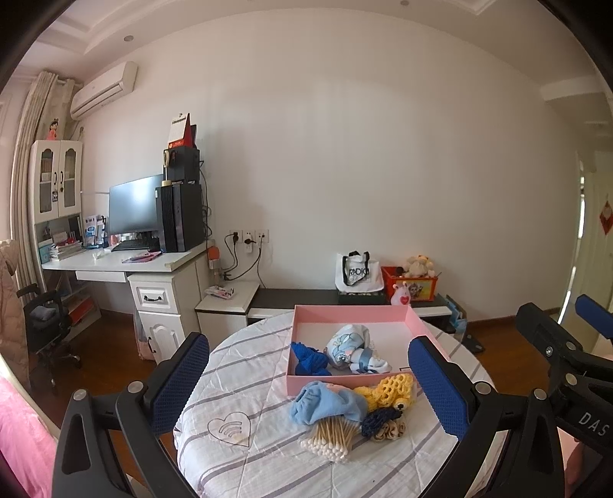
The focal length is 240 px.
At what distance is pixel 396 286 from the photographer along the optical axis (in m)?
1.40

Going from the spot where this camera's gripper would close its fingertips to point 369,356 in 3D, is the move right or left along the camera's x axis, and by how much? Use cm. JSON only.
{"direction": "right", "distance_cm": 10.6}

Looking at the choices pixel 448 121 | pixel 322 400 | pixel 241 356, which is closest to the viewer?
pixel 322 400

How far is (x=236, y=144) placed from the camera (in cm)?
140.0

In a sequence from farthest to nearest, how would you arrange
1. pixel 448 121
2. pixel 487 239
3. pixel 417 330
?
pixel 487 239, pixel 448 121, pixel 417 330

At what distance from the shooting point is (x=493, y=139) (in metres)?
1.31

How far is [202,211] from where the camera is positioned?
4.794 feet

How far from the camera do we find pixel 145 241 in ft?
4.70

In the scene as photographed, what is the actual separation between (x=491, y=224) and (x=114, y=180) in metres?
3.18

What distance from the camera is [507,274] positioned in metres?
1.65

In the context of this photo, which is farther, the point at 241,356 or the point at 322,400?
the point at 241,356

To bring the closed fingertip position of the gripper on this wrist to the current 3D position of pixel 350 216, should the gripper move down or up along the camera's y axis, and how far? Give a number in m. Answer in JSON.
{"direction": "up", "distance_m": 0.374}

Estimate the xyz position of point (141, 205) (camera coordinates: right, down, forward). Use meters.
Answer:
(-1.198, -0.447, 1.373)

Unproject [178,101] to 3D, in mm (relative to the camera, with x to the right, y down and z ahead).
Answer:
(-986, -1260, 1290)

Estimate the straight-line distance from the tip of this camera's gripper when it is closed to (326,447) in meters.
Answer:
0.22

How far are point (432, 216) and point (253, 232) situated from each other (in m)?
1.26

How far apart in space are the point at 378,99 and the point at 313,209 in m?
0.92

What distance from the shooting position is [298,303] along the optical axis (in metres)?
1.47

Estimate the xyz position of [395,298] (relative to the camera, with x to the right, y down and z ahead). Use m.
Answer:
(0.521, 0.181, 1.384)

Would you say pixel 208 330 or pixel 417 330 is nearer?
pixel 417 330

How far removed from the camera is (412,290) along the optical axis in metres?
1.45

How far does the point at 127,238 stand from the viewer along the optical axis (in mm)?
1536

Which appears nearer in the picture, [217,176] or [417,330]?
[417,330]

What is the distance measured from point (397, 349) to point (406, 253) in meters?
1.28

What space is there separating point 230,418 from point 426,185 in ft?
5.58

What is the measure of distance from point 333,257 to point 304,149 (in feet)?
2.46

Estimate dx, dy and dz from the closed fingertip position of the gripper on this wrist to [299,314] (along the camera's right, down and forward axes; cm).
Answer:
(-2.4, 7.9, 45.3)
